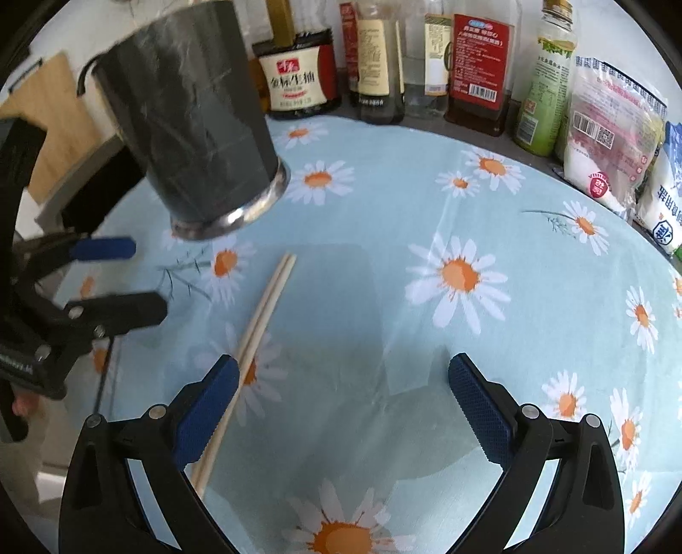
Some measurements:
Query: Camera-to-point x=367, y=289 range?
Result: 145 millimetres.
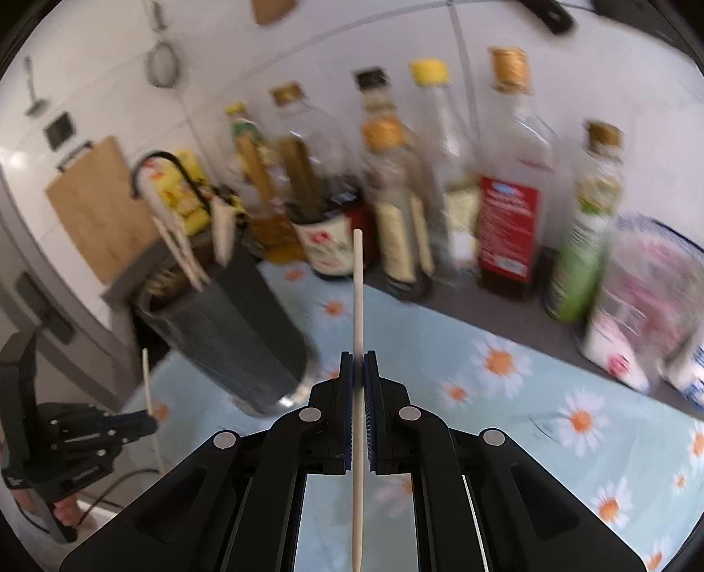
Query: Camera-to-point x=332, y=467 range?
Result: 64 millimetres.
